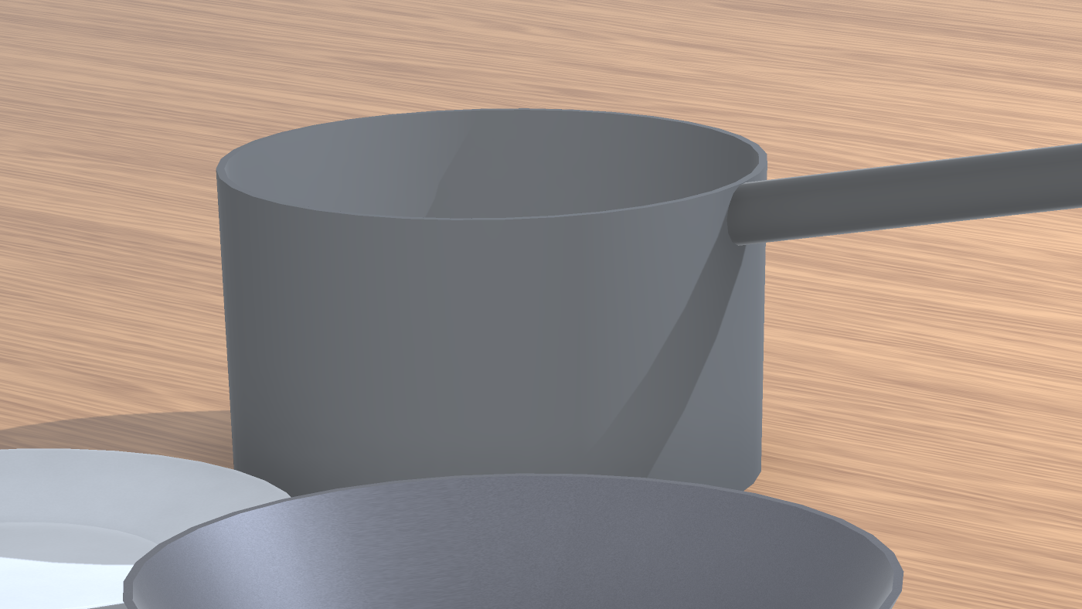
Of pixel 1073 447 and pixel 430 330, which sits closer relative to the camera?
pixel 430 330

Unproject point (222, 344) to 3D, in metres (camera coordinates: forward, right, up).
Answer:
(1.992, -0.130, -0.016)

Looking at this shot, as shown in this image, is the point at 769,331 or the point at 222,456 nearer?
the point at 222,456

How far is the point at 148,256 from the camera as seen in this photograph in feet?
7.066

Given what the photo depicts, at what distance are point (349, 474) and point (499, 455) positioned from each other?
0.056 metres

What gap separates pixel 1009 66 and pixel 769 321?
58.1cm

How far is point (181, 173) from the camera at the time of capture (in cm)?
232.7

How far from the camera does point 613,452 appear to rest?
5.597 ft

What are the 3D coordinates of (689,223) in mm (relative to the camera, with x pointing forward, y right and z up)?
(1704, 52, 28)

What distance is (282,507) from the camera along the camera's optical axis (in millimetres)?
1589

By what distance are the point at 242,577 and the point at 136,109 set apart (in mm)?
945

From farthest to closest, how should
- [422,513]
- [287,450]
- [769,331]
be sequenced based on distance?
[769,331] > [287,450] > [422,513]

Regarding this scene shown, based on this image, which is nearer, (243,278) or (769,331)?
(243,278)

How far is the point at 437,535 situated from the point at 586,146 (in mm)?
294

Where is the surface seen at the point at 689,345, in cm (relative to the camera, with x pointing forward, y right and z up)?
(171.5, 5.2, -1.4)

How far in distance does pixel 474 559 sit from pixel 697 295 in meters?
0.158

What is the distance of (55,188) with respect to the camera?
229.7cm

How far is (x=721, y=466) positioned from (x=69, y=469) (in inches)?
9.17

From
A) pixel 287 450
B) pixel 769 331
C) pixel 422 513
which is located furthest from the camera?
pixel 769 331

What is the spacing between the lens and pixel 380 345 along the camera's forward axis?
1.695 metres

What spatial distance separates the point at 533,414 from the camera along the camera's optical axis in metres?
1.694

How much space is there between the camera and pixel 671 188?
1845 millimetres

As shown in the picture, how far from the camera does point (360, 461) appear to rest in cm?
171.0
